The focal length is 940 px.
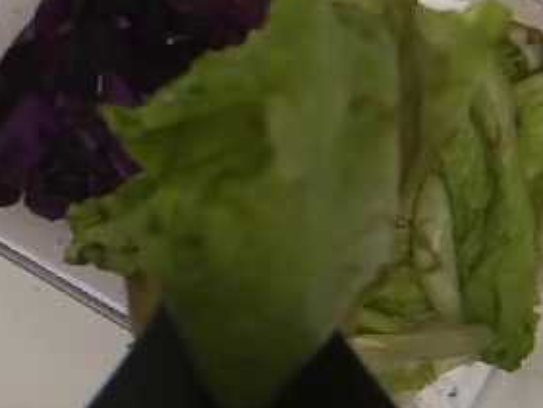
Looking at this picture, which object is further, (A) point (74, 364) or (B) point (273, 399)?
(A) point (74, 364)

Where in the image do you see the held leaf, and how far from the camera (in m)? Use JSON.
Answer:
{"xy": [279, 174], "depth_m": 0.092}

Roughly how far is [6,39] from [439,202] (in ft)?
0.468

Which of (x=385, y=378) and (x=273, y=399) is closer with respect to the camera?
(x=273, y=399)

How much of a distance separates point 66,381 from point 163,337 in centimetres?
23.3

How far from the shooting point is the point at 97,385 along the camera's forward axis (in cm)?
31.9

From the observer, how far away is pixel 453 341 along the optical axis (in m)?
0.286

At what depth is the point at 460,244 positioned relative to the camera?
0.282 metres

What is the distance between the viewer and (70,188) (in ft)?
0.932

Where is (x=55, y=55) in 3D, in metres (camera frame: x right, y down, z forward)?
(-0.065, -0.044, 0.277)

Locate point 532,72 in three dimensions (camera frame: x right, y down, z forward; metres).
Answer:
(0.075, -0.038, 0.273)

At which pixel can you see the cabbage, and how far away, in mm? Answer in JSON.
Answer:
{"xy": [126, 12], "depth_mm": 271}

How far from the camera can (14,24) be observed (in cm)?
29.3

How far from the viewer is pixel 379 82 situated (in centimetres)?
10.0

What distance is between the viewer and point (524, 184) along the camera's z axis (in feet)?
0.900

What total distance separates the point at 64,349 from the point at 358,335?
9.8cm

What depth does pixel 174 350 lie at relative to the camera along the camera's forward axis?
95 mm

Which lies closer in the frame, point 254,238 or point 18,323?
point 254,238
